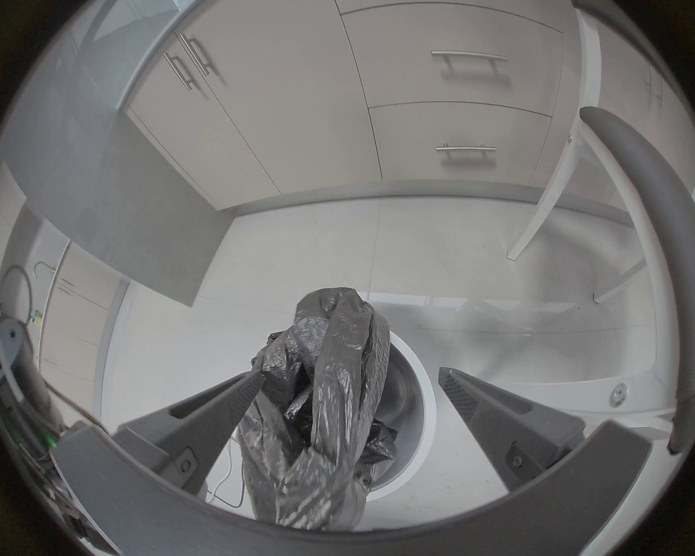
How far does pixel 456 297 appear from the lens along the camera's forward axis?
0.431m

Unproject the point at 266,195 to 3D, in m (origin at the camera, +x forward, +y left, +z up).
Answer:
(0.656, 0.313, 0.318)

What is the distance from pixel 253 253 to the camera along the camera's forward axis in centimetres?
71.2

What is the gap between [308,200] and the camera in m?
0.741

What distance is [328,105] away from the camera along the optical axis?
0.338m

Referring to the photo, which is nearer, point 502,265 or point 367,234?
point 502,265

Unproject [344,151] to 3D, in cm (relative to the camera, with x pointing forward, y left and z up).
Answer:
(45.3, 0.7, 34.4)

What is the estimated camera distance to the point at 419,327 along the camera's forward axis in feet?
1.395

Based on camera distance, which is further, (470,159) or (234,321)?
(234,321)

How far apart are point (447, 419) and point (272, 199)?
955 mm

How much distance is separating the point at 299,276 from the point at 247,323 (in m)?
0.235

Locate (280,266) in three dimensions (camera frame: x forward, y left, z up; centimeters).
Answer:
(63.7, 23.4, 4.0)

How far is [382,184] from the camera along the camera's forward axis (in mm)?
594

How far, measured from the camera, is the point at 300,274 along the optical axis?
59.7cm

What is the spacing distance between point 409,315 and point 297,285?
0.348 metres

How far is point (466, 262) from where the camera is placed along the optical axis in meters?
0.461

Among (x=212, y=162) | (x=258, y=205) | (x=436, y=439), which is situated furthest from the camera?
(x=258, y=205)

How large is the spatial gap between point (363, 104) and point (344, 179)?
0.238m

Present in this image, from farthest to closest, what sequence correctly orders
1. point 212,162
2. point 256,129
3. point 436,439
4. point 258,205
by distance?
point 258,205 → point 212,162 → point 256,129 → point 436,439

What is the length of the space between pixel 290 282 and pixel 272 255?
0.165 metres

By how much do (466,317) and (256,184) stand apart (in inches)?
31.08

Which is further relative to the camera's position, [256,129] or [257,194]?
[257,194]

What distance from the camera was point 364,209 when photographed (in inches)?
25.76
